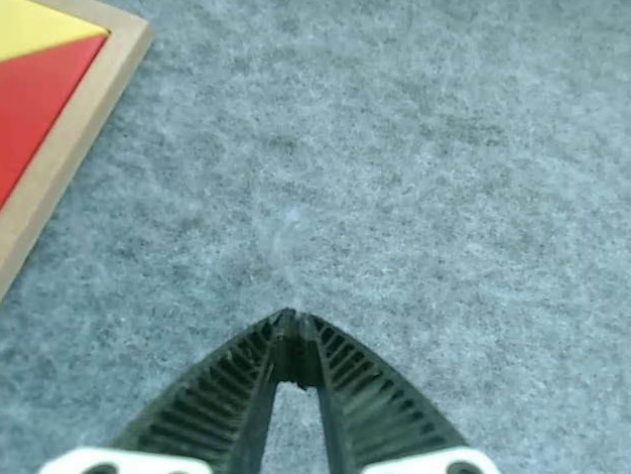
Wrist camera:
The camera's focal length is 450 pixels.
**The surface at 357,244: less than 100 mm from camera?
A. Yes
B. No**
B.

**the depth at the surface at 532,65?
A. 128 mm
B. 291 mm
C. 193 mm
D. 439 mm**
C.

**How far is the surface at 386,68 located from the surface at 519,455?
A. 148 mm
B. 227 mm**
A.

